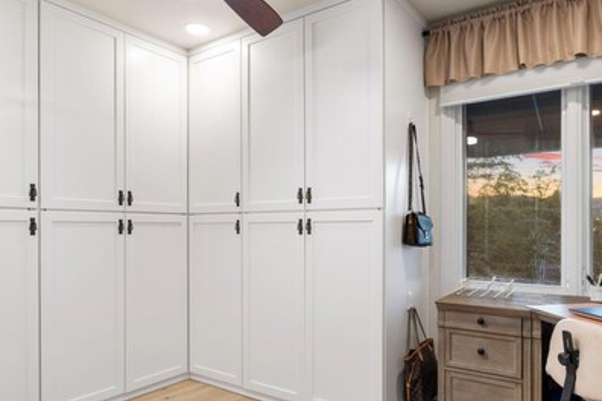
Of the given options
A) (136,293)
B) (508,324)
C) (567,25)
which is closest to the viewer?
(508,324)

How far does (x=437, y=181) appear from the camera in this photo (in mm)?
3020

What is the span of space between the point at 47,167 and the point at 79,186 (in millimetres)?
205

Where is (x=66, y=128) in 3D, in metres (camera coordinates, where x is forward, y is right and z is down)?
(2.72, -1.39, -0.42)

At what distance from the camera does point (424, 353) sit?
2.61 m

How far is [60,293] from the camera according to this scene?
261 cm

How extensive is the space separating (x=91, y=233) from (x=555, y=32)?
2951 millimetres

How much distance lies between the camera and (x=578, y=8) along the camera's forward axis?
8.22 feet

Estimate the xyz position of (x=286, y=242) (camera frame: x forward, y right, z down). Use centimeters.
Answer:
(284, -9, 28)

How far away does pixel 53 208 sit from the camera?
2.62 meters

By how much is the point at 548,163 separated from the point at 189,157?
2.46 metres

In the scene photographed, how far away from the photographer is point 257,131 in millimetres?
3038

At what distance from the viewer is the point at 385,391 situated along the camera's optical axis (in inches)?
94.0

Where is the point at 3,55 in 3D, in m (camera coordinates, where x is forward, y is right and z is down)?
(2.50, -1.59, -0.76)

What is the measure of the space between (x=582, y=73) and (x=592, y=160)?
492 millimetres

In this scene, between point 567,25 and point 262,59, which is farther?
point 262,59

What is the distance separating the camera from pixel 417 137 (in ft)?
9.48

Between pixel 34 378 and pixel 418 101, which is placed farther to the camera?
pixel 418 101

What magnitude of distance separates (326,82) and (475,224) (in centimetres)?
134

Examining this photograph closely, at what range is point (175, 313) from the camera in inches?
128

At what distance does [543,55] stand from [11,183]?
3023mm

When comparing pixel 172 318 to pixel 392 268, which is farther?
pixel 172 318

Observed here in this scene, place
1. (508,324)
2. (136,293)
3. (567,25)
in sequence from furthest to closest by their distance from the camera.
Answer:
(136,293) > (567,25) > (508,324)
